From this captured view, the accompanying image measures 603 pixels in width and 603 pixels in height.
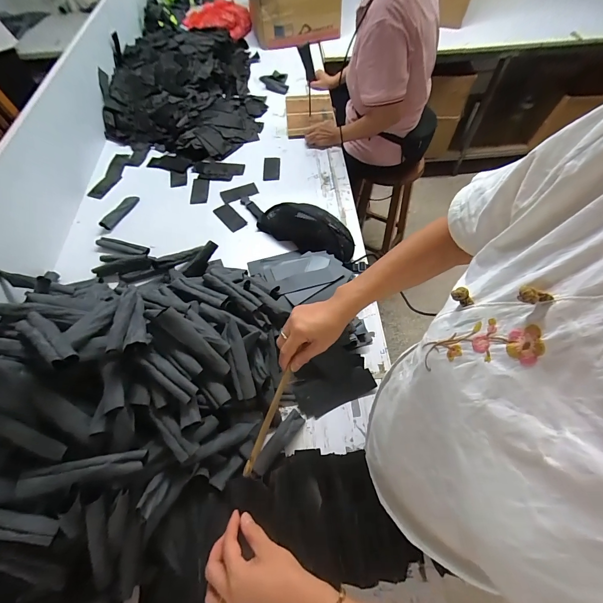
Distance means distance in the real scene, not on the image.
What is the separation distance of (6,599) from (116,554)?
0.490 ft

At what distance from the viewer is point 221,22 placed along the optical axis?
150.7cm

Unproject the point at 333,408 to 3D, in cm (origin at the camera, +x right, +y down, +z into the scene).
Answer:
(6.7, 22.7, 66.4)

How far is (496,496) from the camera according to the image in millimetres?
204

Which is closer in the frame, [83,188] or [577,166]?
[577,166]

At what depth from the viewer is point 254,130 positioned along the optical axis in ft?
3.898

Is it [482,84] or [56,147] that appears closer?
[56,147]

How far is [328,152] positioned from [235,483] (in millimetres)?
1052

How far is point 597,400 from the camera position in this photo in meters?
0.179

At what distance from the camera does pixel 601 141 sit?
20.9 centimetres

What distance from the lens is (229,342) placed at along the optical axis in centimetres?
57.7

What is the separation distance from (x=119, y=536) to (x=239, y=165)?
1.029 meters

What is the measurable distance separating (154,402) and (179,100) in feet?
3.821

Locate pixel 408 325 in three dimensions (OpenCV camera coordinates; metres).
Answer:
(0.552, 0.122, 1.614)

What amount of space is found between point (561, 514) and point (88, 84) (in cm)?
156.3

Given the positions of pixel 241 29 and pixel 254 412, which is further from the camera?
pixel 241 29

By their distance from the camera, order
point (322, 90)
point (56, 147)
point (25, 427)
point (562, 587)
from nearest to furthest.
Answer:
point (562, 587) → point (25, 427) → point (56, 147) → point (322, 90)

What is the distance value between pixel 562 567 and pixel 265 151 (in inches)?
48.08

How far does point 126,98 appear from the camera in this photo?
3.803 feet

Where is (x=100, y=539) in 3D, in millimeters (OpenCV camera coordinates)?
(-290, 344, 452)

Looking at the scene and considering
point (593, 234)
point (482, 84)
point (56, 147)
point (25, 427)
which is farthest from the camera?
point (482, 84)

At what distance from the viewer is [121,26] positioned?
1.250 m

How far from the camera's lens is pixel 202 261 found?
0.795m
